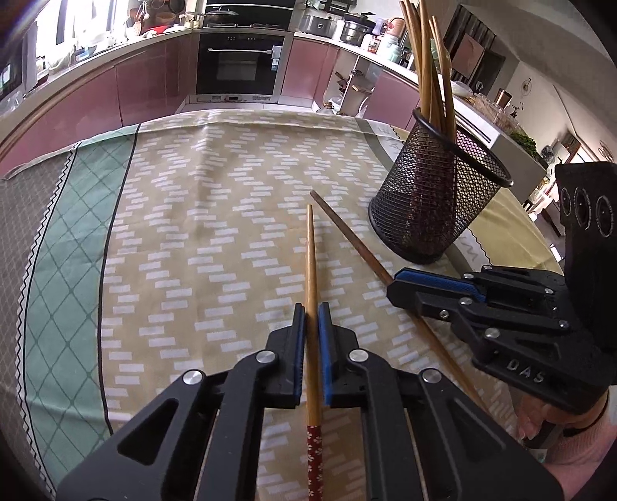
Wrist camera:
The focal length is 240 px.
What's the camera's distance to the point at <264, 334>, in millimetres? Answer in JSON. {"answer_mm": 120}
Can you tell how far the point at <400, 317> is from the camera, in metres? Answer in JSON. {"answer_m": 0.145}
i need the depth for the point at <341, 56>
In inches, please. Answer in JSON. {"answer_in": 56.6}
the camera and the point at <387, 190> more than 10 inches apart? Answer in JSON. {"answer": false}
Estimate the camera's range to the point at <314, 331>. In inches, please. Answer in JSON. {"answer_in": 4.5}
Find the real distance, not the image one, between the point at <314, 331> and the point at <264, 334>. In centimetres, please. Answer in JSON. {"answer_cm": 2.8}
